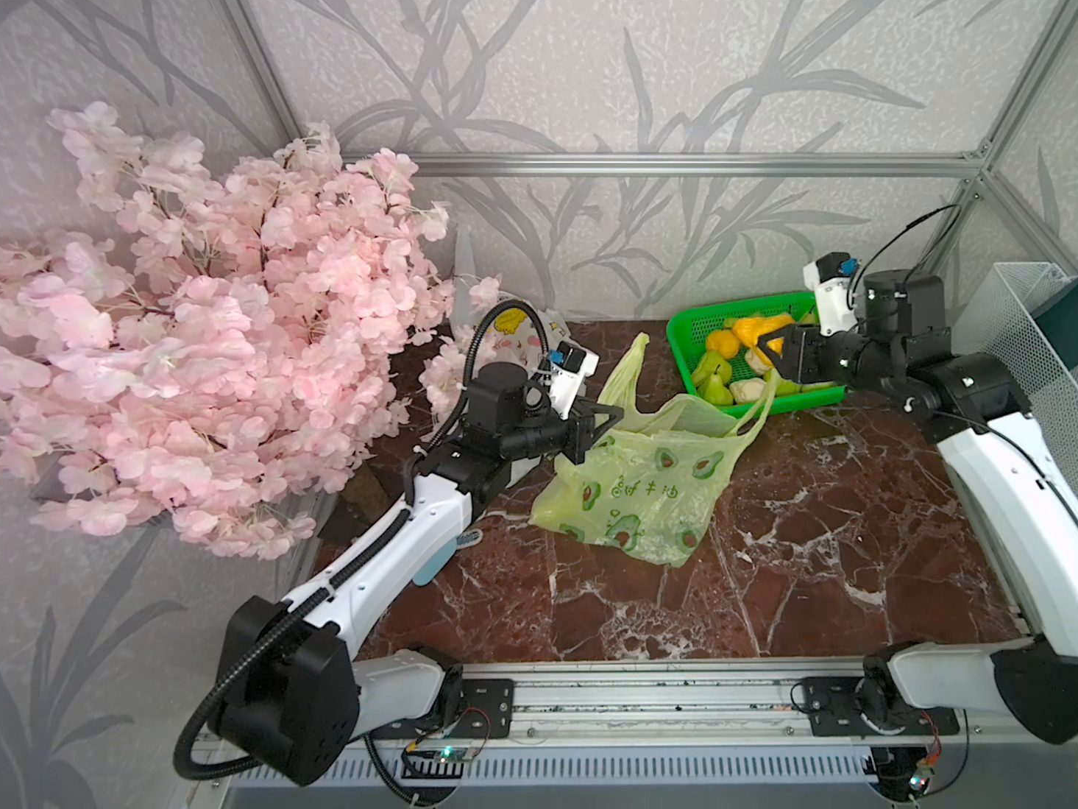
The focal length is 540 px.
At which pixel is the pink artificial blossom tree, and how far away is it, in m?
(212, 349), 0.423 m
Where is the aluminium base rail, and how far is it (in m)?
(741, 723), 0.739 m
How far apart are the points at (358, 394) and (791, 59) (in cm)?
80.8
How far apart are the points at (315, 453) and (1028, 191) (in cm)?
113.3
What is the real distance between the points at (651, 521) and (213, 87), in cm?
88.2
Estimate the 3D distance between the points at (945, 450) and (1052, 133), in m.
0.69
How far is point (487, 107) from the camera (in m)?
0.91
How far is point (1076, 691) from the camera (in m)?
0.40
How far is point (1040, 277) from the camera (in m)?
0.82
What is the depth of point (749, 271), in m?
1.18
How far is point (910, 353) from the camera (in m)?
0.50
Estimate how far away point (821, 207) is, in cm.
105.9
